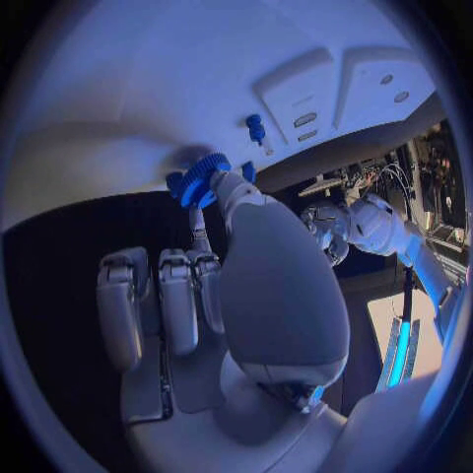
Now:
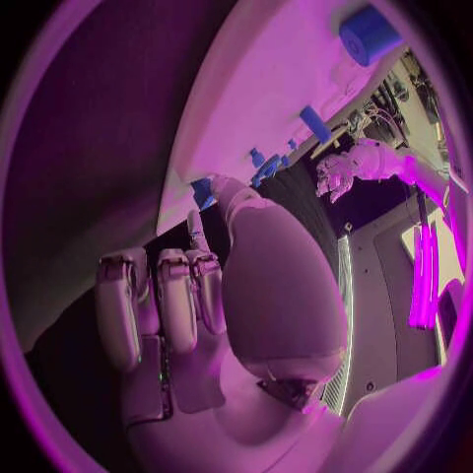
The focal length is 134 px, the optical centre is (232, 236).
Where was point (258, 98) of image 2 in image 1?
out of view
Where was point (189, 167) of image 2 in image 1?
moved
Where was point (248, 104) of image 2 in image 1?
out of view
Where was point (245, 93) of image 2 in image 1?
out of view
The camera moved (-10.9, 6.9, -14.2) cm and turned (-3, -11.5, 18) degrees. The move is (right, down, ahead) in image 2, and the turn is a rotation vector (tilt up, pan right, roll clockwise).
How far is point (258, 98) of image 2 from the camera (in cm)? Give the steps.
Match in image 1: out of view, so can't triangulate
Estimated depth ≈ 6.2 cm
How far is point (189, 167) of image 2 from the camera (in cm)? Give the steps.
Match in image 1: it moved, so can't triangulate
Estimated depth ≈ 8.0 cm
